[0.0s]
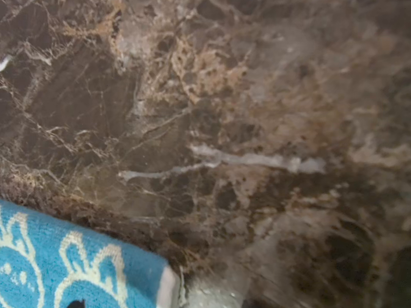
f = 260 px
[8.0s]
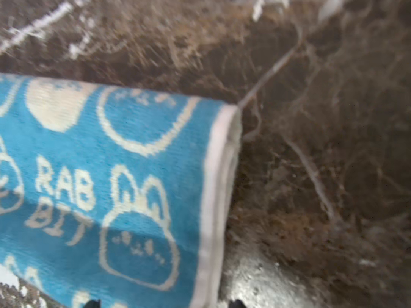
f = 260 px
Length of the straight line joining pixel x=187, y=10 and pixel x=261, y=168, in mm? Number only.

79

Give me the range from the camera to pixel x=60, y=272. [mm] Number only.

117

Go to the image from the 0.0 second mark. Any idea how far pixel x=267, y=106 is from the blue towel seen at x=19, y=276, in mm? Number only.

154

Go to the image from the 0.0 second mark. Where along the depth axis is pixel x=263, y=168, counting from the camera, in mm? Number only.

98

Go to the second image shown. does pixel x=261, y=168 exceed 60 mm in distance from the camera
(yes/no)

yes

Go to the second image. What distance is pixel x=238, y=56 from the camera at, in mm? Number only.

120

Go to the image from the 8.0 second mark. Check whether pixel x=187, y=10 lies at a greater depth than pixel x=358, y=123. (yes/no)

yes

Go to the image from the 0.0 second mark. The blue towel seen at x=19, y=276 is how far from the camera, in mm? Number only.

127

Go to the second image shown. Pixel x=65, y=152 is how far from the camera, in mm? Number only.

131

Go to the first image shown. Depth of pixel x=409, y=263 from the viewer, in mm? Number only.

86

